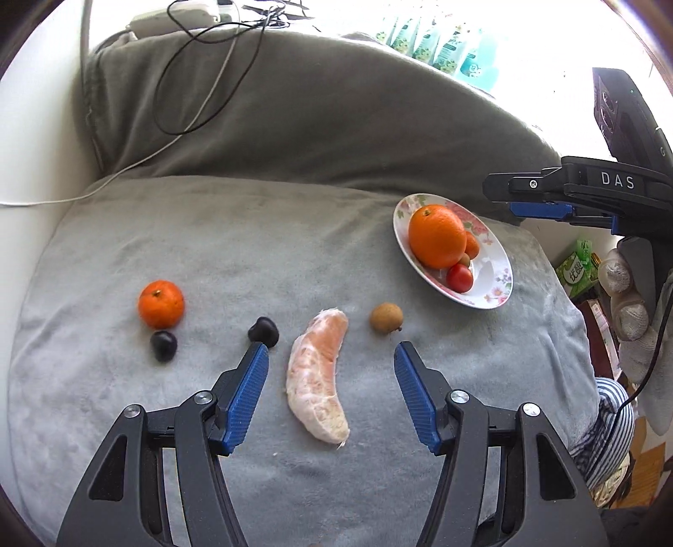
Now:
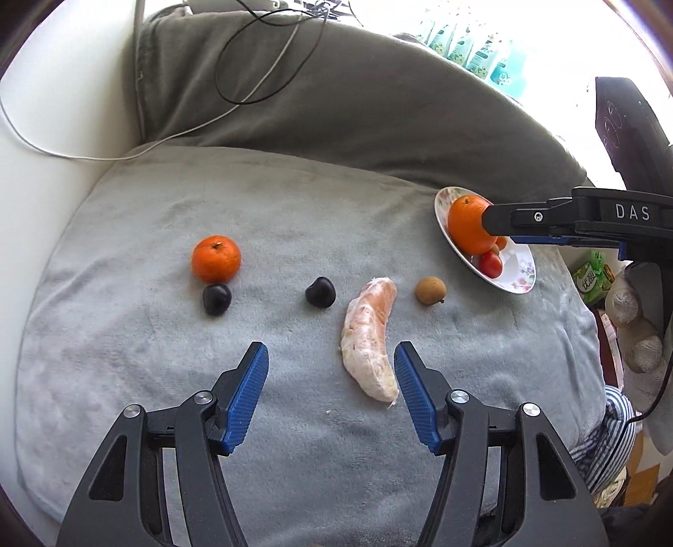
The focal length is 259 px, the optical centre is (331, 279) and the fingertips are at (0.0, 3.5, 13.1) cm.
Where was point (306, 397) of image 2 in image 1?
[252, 440]
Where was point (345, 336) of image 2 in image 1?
[288, 378]
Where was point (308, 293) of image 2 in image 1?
[250, 335]
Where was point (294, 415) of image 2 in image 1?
[242, 457]
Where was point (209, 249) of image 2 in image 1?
[150, 297]
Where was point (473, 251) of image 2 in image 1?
[439, 266]
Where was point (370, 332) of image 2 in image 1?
[312, 375]
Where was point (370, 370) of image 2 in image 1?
[311, 416]
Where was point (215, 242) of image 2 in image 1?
[156, 289]
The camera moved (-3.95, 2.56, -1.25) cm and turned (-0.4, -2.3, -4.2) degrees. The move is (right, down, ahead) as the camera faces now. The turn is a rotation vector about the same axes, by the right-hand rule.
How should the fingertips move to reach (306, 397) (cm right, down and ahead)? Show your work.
In image 1: (252, 440)
Lens distortion: too large to triangulate
Depth by eye ≈ 16.6 cm
Right of the camera ≈ -1.8 cm
Down from the camera ≈ 8.2 cm
From the fingertips = (right, down, depth) − fingertips = (-1.8, 8.2, 16.6) − (0.0, 3.5, 13.1) = (-1.8, 4.7, 3.5) cm
Is that point where the fingertips would close? no
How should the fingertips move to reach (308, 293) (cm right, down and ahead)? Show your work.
In image 1: (250, 335)
Lens distortion: too large to triangulate
Depth by eye ≈ 20.4 cm
Right of the camera = (x − centre x) × depth ÷ focal length = (308 − 331) × 20.4 ÷ 259 = -1.8 cm
Down from the camera = (y − centre y) × depth ÷ focal length = (293 − 279) × 20.4 ÷ 259 = 1.1 cm
From the fingertips = (right, down, depth) − fingertips = (-1.8, 1.1, 20.4) − (0.0, 3.5, 13.1) = (-1.8, -2.4, 7.3) cm
Is that point where the fingertips would close? no
